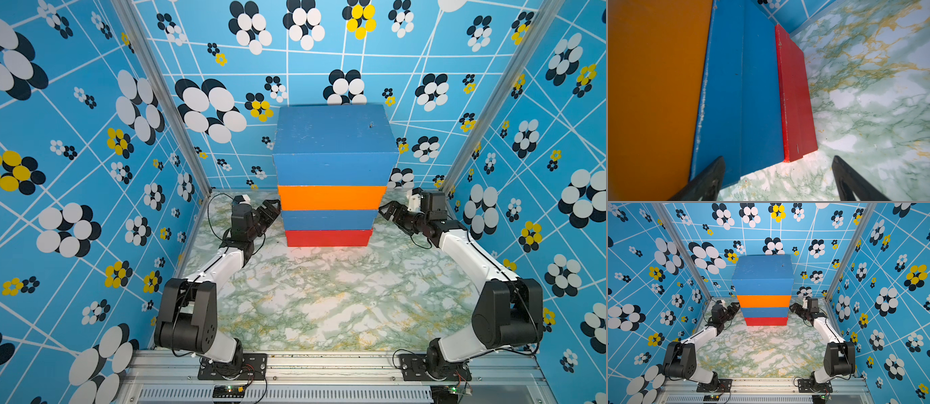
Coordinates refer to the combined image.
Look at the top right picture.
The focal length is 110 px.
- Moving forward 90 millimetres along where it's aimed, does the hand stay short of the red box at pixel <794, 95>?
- yes
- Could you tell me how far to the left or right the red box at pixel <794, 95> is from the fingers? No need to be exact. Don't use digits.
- thirty-six millimetres right
